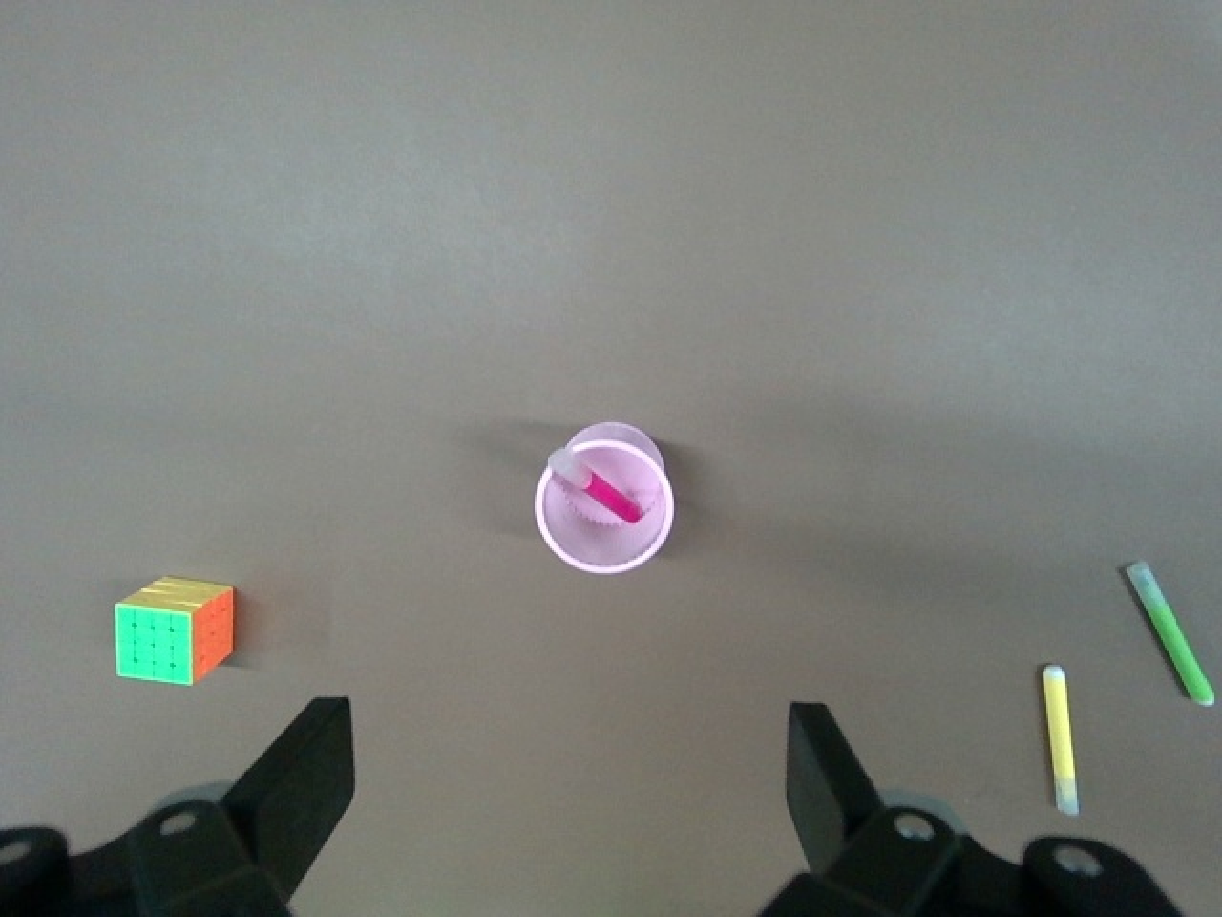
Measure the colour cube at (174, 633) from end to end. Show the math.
Actual size: about 8.7 cm
Opposite edges: (174, 577), (174, 684)
Apparent size = 684 - 577 = 107 px
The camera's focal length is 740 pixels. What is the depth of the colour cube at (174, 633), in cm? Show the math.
Depth = focal length * actual size / apparent size = 740 * 8.7 / 107 = 60.2 cm
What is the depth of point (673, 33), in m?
0.510
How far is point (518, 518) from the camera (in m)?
0.585
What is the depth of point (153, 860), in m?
0.096
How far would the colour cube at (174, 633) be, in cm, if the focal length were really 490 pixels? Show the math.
Depth = focal length * actual size / apparent size = 490 * 8.7 / 107 = 39.8 cm
